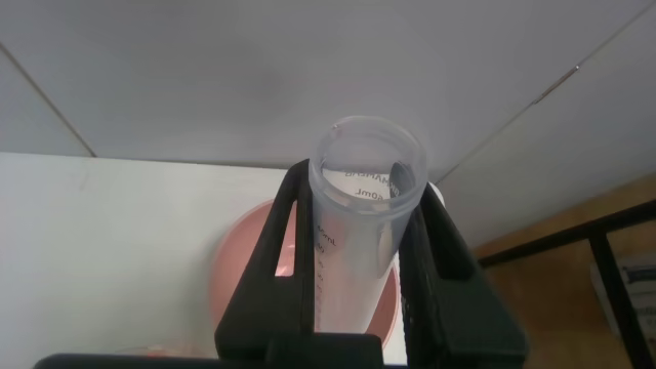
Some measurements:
> What distance separates the spot at pixel (x=645, y=121) from the camera? Give it in metres.
0.334 m
> How far is the spot at pixel (x=645, y=121) located from the spot at pixel (x=22, y=353)? Give it in metres.
0.600 m
> Hey, which is nearer the camera, the spot at pixel (x=284, y=283) or the spot at pixel (x=77, y=283)?
the spot at pixel (x=284, y=283)
